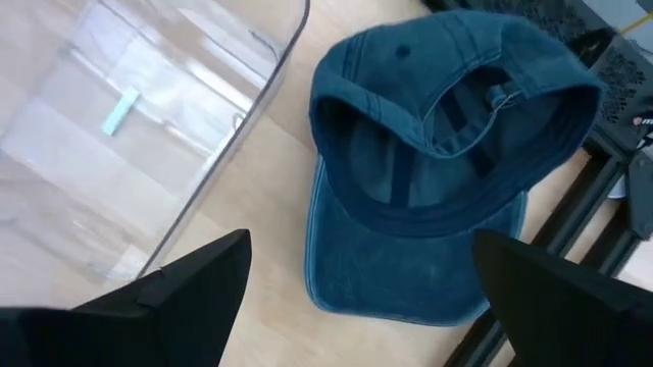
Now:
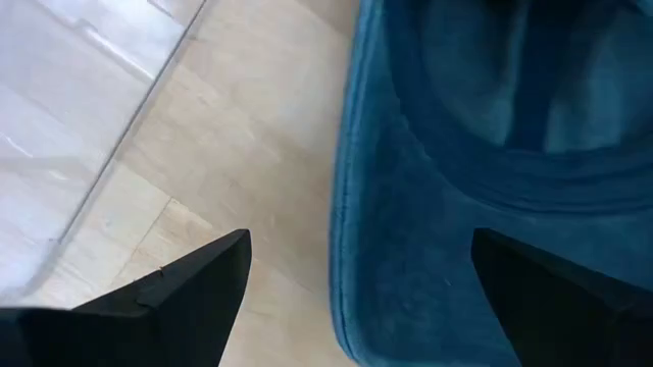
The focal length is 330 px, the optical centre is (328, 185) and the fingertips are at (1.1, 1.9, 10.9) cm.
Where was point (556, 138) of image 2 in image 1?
[413, 199]
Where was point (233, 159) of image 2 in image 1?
[255, 208]
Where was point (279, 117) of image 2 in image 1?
[278, 188]
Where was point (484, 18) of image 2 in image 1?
[376, 146]
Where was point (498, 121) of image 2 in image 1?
[385, 192]
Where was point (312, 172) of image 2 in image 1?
[294, 215]
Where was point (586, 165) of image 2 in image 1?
[423, 215]
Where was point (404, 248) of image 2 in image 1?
[337, 252]
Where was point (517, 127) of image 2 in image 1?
[393, 196]
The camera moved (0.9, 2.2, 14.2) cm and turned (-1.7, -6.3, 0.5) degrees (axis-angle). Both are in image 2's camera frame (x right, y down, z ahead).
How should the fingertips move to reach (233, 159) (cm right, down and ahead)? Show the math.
Same point in image 1: (255, 208)
Lens distortion: small
Corrected for the turn = (255, 208) rotated by (1.7, 6.3, -0.5) degrees = (293, 198)
Disparity in x = 293 − 233 = 60 px
Pixels from centre = 293 − 328 = -35 px
Depth = (focal length × move right − pixels from centre × move ahead) ÷ disparity = (330 × 0.9 − (-35) × 14.2) ÷ 60 = (297 − (-497)) ÷ 60 = 794 ÷ 60 = 13.2 cm
Right of the camera = (x − centre x) × depth ÷ focal length = (233 − 328) × 13.2 ÷ 330 = -3.8 cm
Down from the camera = (y − centre y) × depth ÷ focal length = (159 − 185) × 13.2 ÷ 330 = -1.0 cm
Offset = (right, down, depth) − fingertips = (-3.8, -1.0, 13.2) − (1.1, 1.9, 10.9) = (-4.9, -2.9, 2.3) cm
Would closing now pinch that exact spot? no
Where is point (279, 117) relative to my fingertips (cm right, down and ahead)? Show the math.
Same point in image 1: (278, 188)
Lens distortion: small
Corrected for the turn = (278, 188) rotated by (1.7, 6.3, -0.5) degrees = (315, 178)
Disparity in y = 178 − 117 = 61 px
Pixels from centre = 178 − 185 = -7 px
Depth = (focal length × move down − pixels from centre × move ahead) ÷ disparity = (330 × 2.2 − (-7) × 14.2) ÷ 61 = (726 − (-99.4)) ÷ 61 = 825.4 ÷ 61 = 13.5 cm
Right of the camera = (x − centre x) × depth ÷ focal length = (279 − 328) × 13.5 ÷ 330 = -2.0 cm
Down from the camera = (y − centre y) × depth ÷ focal length = (117 − 185) × 13.5 ÷ 330 = -2.8 cm
Offset = (right, down, depth) − fingertips = (-2.0, -2.8, 13.5) − (1.1, 1.9, 10.9) = (-3.1, -4.7, 2.6) cm
Would closing now pinch that exact spot? no
